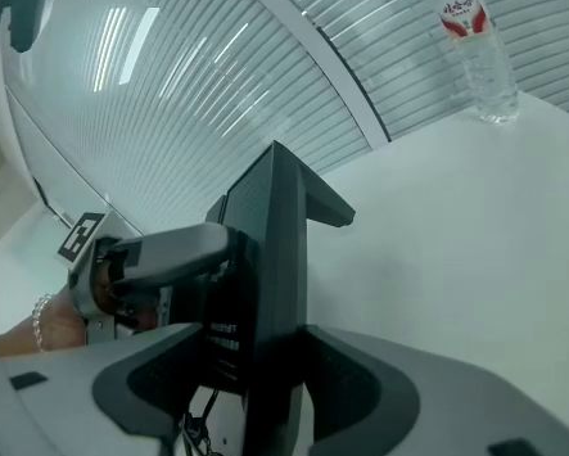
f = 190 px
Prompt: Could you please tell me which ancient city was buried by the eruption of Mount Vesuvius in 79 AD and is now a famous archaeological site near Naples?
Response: Pompeii

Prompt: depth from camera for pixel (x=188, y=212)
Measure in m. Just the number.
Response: 0.672

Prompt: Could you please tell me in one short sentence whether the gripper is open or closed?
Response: The gripper is closed around a dark object.

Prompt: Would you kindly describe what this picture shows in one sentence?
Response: A gripper holds a dark, angular device over a white table, with a second hand-held gripper on the left, a clear bottle at the upper right and blinds-like striped panels behind.

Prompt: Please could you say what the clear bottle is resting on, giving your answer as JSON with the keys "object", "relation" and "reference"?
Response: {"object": "clear bottle", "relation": "on", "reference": "white table"}

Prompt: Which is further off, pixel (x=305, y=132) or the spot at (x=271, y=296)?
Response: pixel (x=305, y=132)

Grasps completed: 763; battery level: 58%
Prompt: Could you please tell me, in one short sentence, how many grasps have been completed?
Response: 763 grasps have been completed.

